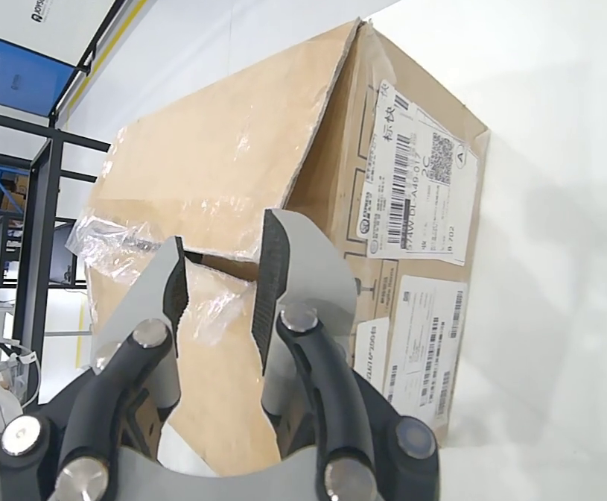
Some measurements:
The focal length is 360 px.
Comparing the spot at (300, 399) and the spot at (12, 487), the smaller distance from the camera belongs to the spot at (12, 487).
Looking through the camera, the spot at (312, 59) is about 173 millimetres away.
The z-distance from the camera to the spot at (384, 288) is 199 millimetres.
Comparing how far the spot at (539, 36) and the spot at (386, 263) are from the camera, the farther is the spot at (539, 36).
The direct distance between the spot at (312, 59) and the spot at (427, 165) works out to 88 millimetres.
